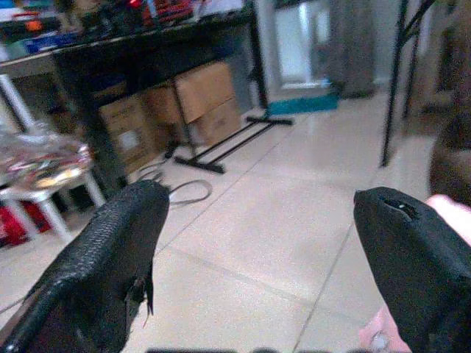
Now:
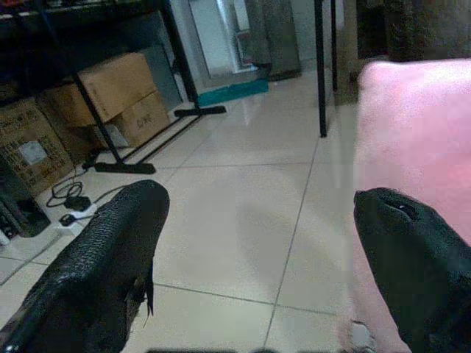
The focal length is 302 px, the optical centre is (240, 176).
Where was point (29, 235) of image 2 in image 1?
hidden
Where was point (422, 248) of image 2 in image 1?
on the gripper
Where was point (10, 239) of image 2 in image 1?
hidden
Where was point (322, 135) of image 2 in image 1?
[384, 164]
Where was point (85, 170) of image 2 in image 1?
[165, 160]
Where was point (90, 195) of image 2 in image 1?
[170, 184]
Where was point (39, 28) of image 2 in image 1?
[153, 43]
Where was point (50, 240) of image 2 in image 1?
hidden
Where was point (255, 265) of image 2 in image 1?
[304, 271]
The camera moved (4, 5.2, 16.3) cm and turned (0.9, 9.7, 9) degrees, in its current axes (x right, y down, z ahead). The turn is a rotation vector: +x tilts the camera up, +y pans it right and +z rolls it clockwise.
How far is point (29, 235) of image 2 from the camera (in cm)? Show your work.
Match in image 1: hidden, so can't triangulate
Depth ~ 103.5 cm
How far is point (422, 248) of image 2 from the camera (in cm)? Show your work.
Match in image 1: it moves with the camera, so can't triangulate
Depth ~ 6.7 cm
